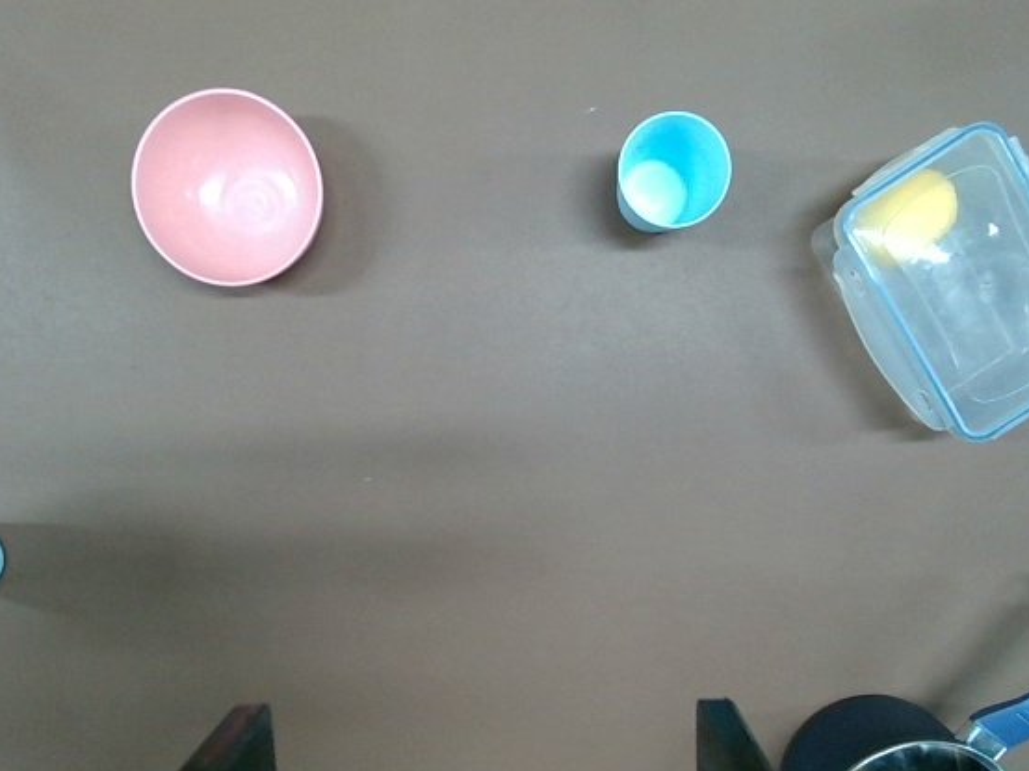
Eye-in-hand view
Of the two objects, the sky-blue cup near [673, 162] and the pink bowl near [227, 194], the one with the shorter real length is the sky-blue cup.
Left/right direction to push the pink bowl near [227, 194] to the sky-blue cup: right.
